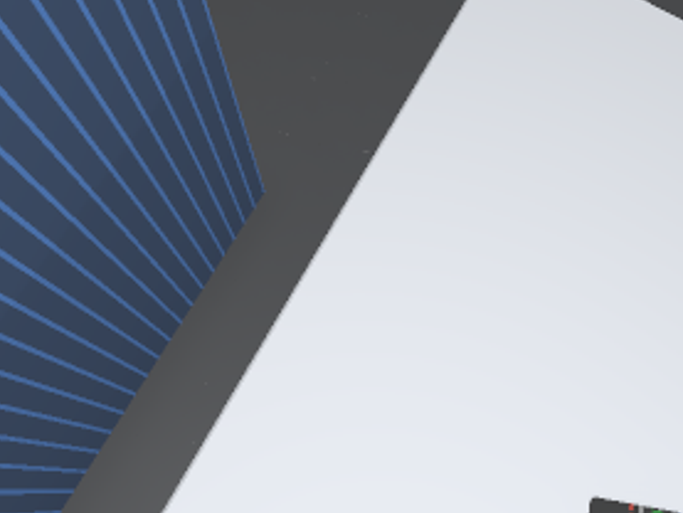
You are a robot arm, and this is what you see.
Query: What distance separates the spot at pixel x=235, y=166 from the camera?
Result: Approximately 109.4 cm
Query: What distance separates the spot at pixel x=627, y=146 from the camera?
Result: Approximately 41.9 cm
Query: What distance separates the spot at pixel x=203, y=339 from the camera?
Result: Approximately 118.4 cm
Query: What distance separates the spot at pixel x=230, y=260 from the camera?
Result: Approximately 122.9 cm
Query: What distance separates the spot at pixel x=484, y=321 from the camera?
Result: Approximately 38.4 cm
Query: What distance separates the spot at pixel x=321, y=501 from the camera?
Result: Approximately 35.5 cm
